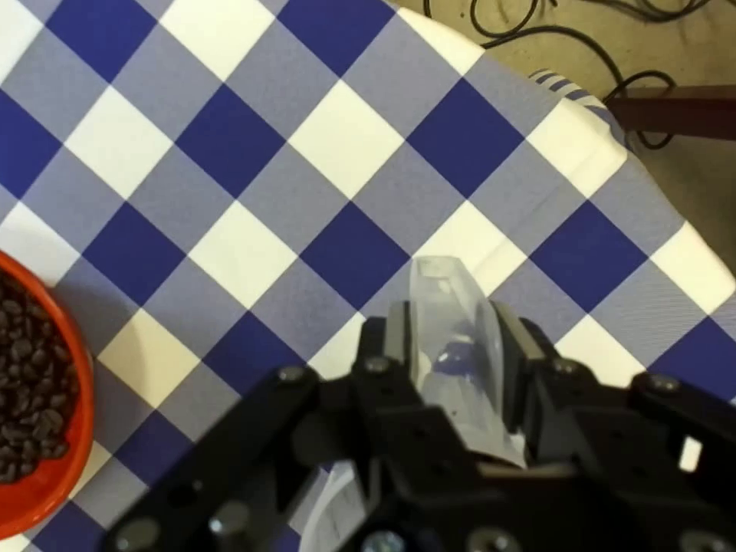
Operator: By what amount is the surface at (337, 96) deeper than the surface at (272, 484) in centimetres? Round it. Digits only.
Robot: 18
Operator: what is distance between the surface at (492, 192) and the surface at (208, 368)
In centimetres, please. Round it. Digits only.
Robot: 18
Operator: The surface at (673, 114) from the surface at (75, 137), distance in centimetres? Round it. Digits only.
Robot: 79
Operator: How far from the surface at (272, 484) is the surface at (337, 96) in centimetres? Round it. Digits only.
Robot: 22
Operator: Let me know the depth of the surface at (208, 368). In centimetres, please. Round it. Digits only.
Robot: 32
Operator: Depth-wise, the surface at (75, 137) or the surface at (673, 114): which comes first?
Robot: surface at (75, 137)
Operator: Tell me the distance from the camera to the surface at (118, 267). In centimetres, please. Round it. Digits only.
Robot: 31
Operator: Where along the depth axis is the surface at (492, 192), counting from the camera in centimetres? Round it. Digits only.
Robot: 29
